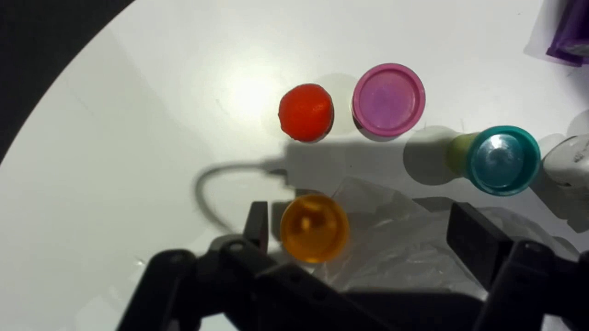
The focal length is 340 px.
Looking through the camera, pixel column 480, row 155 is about 245 millimeters away.
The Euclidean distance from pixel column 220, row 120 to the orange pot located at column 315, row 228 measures 128 millimeters.
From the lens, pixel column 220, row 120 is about 296 millimeters away.
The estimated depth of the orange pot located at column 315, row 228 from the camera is 246 millimeters.
